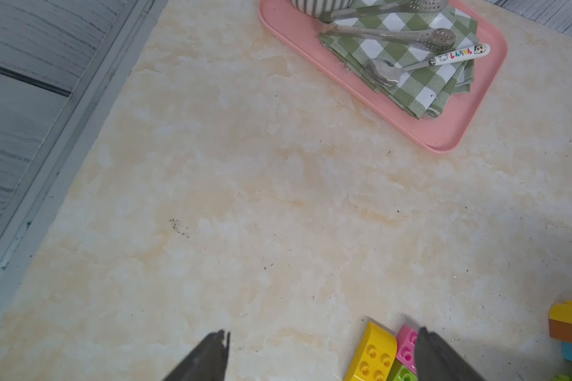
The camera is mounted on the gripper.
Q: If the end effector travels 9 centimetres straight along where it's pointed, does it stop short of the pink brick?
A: yes
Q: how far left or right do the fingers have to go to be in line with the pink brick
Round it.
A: 9 centimetres to the right, roughly.
